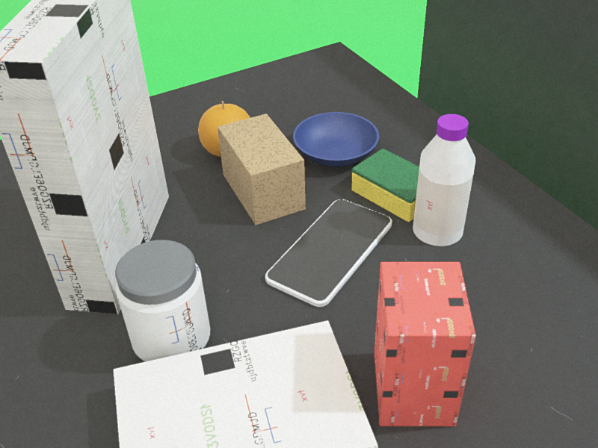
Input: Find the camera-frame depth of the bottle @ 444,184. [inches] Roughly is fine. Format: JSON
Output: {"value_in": 28}
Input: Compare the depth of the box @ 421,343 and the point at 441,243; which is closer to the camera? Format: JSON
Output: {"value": "box @ 421,343"}
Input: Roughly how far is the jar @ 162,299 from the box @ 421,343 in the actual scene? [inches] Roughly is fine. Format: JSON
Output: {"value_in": 9}
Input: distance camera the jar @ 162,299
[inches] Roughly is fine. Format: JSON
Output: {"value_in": 23}
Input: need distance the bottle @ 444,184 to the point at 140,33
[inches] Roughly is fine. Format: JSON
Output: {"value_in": 90}
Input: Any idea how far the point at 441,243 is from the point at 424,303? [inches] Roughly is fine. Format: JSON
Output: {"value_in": 9}
